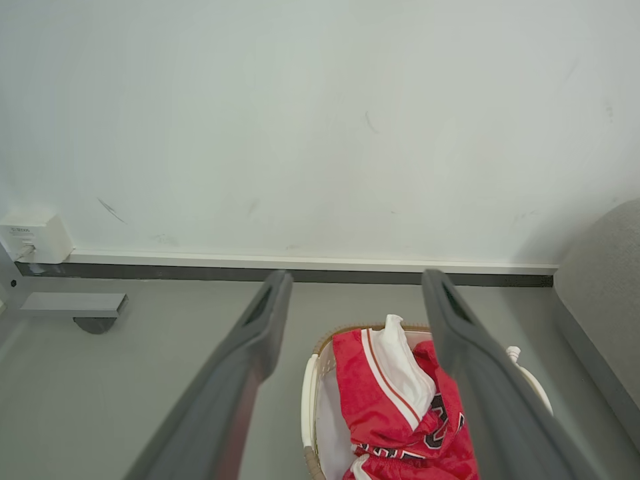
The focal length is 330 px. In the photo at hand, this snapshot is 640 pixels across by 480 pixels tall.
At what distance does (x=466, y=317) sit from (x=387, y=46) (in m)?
0.514

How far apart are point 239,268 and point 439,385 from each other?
48.5cm

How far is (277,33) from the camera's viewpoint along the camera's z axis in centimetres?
48.1

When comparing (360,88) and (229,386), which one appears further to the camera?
(360,88)

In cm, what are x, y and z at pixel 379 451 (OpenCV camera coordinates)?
(6.7, 24.1, 35.3)

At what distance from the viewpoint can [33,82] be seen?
51.9cm

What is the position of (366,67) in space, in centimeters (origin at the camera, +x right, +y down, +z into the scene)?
(7.2, -26.5, 50.4)

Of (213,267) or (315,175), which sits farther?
(213,267)

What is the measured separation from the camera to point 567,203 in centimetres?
63.9

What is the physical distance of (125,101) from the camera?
21.17 inches

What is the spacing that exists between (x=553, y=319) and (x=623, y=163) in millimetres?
357

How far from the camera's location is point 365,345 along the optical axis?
44.7 centimetres

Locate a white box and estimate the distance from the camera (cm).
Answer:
(32, 235), 62.7 cm

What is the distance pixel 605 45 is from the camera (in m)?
0.470

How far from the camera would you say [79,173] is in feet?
1.993

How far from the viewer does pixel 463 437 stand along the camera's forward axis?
36.2cm

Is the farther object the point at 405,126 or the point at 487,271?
the point at 487,271

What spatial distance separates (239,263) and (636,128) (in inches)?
32.17
